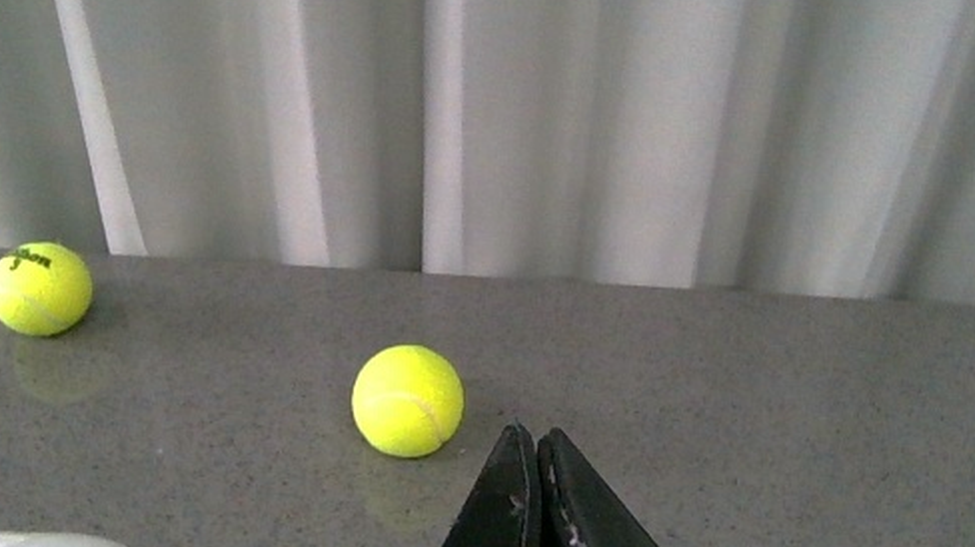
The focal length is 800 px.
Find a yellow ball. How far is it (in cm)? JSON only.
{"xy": [406, 392], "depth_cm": 46.5}
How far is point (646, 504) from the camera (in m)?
0.47
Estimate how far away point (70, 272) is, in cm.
58.3
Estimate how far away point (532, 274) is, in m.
0.71
